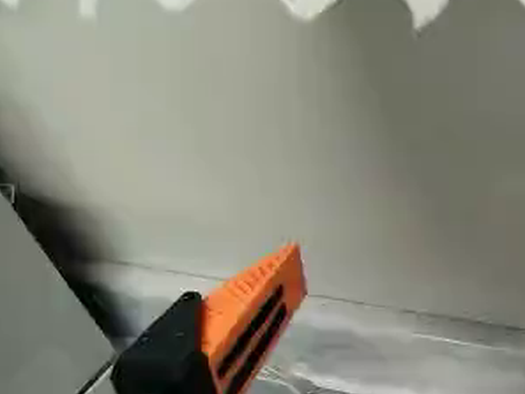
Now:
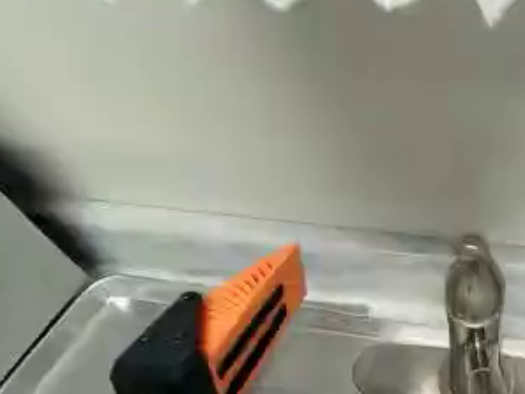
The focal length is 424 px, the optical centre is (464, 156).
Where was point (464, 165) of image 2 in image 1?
out of view
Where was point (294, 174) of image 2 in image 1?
[352, 245]
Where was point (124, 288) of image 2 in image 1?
hidden
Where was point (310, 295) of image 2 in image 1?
[351, 386]
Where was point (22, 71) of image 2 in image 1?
[90, 126]
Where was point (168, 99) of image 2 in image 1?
[234, 160]
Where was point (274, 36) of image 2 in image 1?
[357, 97]
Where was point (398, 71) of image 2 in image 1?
[485, 138]
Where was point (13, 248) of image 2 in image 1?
[46, 312]
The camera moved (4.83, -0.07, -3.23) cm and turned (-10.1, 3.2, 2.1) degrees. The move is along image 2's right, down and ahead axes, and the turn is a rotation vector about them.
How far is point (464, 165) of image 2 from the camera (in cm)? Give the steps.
Match in image 1: out of view, so can't triangulate
Depth ≈ 39.2 cm
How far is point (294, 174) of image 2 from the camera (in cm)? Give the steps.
Match in image 1: (352, 245)
Lens distortion: small
Without the rotation = (352, 245) rotated by (10.1, -3.2, -2.1) degrees = (331, 174)
Parallax in x = 331 − 294 = 37 px
Pixels from centre = 331 − 464 = -133 px
Depth = (focal length × move right − pixels from centre × move ahead) ÷ parallax = (424 × 4.83 − (-133) × (-3.23)) ÷ 37 = (2047.92 − 429.59) ÷ 37 = 1618.33 ÷ 37 = 43.7 cm
